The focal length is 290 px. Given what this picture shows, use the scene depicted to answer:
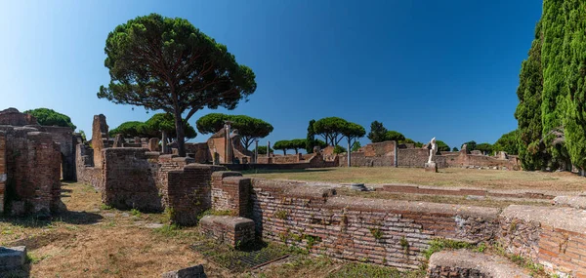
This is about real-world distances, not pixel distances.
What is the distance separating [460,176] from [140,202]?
15.1 m

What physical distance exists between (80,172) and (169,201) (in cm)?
1335

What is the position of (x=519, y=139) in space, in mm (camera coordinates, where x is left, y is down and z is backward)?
(-17175, 0, -22078)

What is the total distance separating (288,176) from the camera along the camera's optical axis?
1523cm

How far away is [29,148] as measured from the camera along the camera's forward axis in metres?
7.69

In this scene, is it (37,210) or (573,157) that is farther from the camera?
(573,157)

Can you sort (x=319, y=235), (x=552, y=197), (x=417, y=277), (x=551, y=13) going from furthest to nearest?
(x=551, y=13) → (x=552, y=197) → (x=319, y=235) → (x=417, y=277)

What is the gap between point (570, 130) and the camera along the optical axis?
13.7 metres

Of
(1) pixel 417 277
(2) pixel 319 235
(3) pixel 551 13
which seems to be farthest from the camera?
(3) pixel 551 13

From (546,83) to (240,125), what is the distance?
128 feet

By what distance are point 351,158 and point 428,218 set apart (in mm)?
31681

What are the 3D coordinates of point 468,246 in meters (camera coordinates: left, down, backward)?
(-2.25, 1.38, -3.72)

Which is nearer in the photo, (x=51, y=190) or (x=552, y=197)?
(x=552, y=197)

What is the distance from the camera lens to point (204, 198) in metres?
7.00

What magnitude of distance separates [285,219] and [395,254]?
2.03m

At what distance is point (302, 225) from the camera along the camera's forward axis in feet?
16.9

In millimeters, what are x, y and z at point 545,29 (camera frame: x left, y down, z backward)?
(-14604, -6328, -16812)

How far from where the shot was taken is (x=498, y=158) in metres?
31.7

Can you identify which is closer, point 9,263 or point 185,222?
point 9,263

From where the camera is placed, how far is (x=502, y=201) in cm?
475

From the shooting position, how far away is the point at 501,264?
3207 millimetres

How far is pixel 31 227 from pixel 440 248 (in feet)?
27.3

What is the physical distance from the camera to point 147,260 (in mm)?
4805
